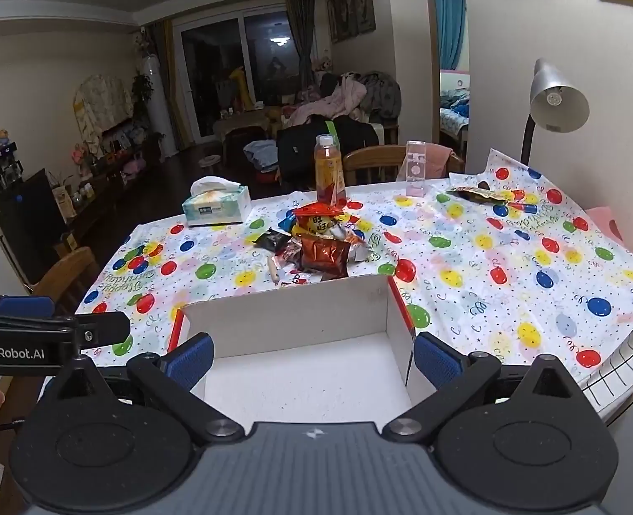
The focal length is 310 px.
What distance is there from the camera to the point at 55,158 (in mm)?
2156

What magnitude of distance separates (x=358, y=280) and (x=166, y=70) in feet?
16.921

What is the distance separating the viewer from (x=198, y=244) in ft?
2.296

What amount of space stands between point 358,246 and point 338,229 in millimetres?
77

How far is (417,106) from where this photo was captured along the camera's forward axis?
2.086m

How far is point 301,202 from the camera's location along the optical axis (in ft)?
2.602

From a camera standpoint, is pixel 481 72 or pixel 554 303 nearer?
pixel 554 303

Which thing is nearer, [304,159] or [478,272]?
[478,272]

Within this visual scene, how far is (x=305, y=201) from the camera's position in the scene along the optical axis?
0.782m

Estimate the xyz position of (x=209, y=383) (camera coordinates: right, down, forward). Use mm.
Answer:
(-148, 174, 391)

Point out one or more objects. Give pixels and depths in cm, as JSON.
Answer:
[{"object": "desk", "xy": [505, 250], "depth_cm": 54.6}]

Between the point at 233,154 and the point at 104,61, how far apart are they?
7.768ft

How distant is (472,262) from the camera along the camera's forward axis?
0.535 meters

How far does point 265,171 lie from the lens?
2.746m

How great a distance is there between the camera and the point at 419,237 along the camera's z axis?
0.626 meters

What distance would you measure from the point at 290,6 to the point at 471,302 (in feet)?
16.648

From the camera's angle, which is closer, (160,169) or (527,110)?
(527,110)

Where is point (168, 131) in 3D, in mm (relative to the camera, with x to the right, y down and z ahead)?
(-2319, -1976, 4223)
